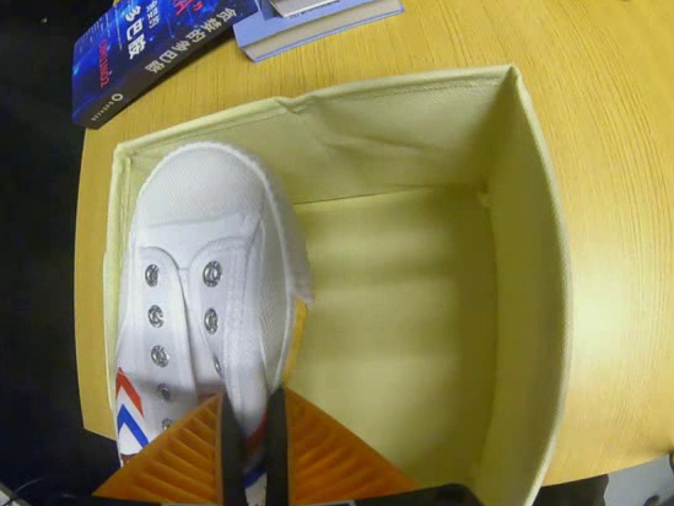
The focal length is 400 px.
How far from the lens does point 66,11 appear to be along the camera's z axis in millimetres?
555

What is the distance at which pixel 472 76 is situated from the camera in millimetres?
137

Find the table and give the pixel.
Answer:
[640, 87]

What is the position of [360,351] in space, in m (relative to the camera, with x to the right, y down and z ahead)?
(0.021, 0.090, 0.313)

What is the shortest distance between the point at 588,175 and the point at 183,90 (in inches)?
16.06

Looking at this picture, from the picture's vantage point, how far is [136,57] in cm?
33.8

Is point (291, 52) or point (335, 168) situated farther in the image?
point (291, 52)

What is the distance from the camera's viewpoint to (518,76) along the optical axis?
13.2cm

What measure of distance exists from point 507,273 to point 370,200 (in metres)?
0.126

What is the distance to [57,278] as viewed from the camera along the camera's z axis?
2.220ft

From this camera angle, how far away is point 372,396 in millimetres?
308

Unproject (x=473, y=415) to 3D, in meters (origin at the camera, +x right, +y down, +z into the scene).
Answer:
(0.113, 0.146, 0.283)

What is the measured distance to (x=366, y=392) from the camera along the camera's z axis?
0.310 metres

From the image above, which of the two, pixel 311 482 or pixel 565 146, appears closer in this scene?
pixel 311 482

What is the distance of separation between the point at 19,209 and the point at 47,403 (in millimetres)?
464

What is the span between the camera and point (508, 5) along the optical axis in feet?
0.957

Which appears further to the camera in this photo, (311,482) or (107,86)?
(107,86)
